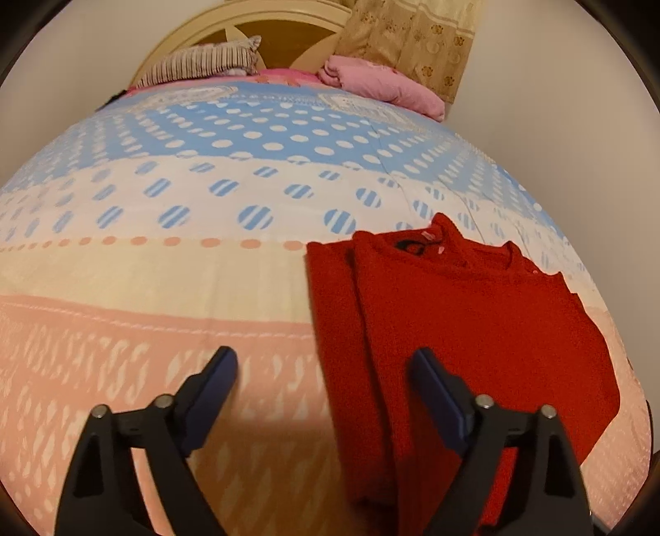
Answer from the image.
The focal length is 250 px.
1. Range to the surface at (185, 159)? Reply in plain English.
It's roughly 25.1 cm from the lens.
2. Range to the surface at (238, 163)? Reply in plain English.
It's roughly 26.4 cm from the lens.
3. Range to the surface at (333, 463)? Reply in plain English.
It's roughly 10.7 cm from the lens.
4. Range to the surface at (453, 244)? Reply in plain English.
It's roughly 22.4 cm from the lens.
